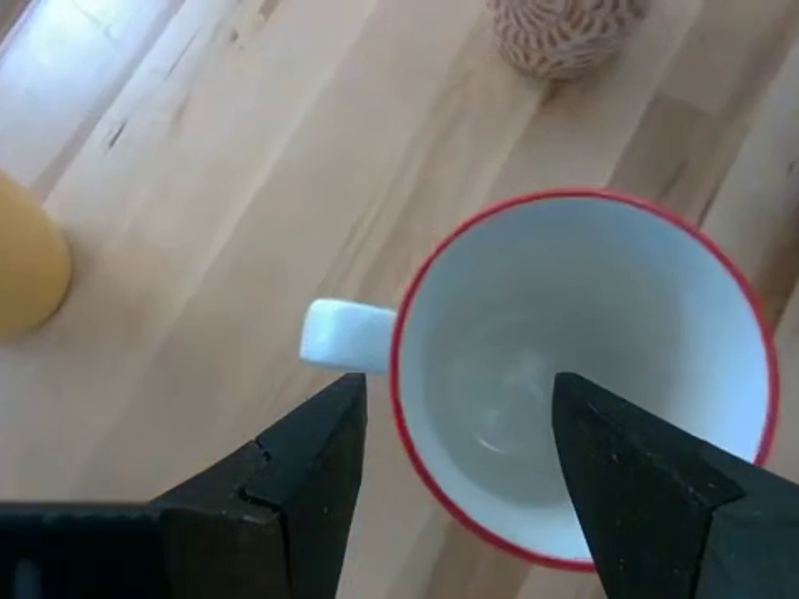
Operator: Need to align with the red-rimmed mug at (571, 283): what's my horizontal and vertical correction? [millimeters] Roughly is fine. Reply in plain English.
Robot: Before approaching the red-rimmed mug, the arm must first move 32 mm to the right and 10 mm up.
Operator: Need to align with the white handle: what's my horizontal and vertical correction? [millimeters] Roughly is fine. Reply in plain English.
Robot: Before approaching the white handle, the arm must first move 28 mm to the left and 1 mm up.
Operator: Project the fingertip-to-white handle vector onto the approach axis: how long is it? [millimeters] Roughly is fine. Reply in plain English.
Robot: Looking down the gripper's axis, the fingertips are behind the white handle by 27 mm.
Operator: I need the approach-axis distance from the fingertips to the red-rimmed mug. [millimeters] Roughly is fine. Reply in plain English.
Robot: The fingertips would draw even with the red-rimmed mug after a forward move of 44 mm.
